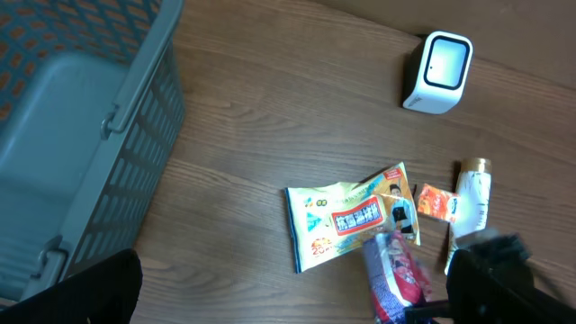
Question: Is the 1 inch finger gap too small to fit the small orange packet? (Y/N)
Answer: Y

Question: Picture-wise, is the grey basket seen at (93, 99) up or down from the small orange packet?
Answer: up

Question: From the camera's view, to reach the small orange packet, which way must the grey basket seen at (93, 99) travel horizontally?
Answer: right

